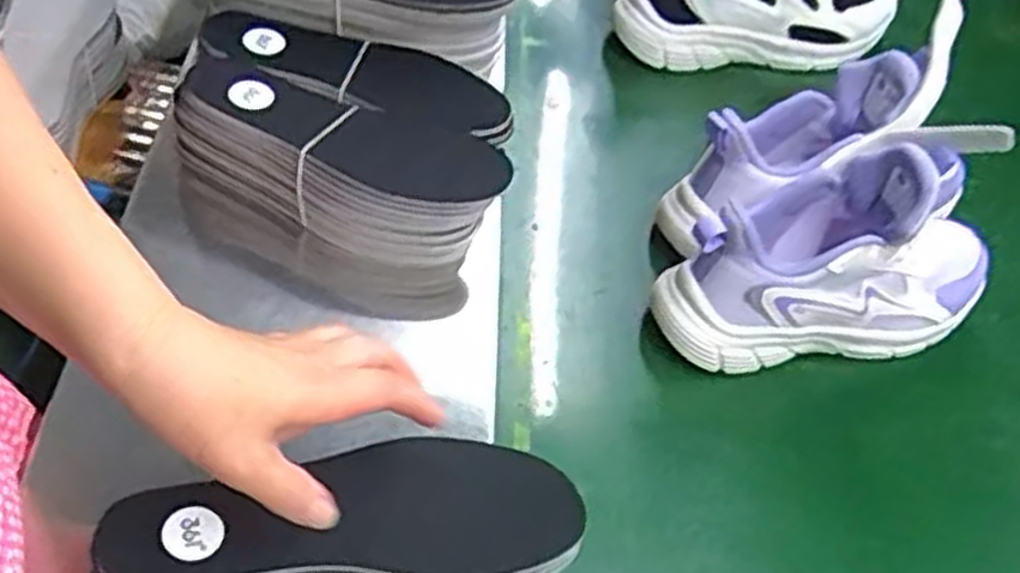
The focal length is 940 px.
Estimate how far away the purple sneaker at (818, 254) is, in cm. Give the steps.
Edge pixels: (679, 356), (974, 229)
Real span across the view ≈ 20.1 cm
Span in the image = √((974 − 679)² + (356 − 229)²) = 321 px
Depth = focal length × real span ÷ span in the image = 940 × 20.1 ÷ 321 = 58.9 cm
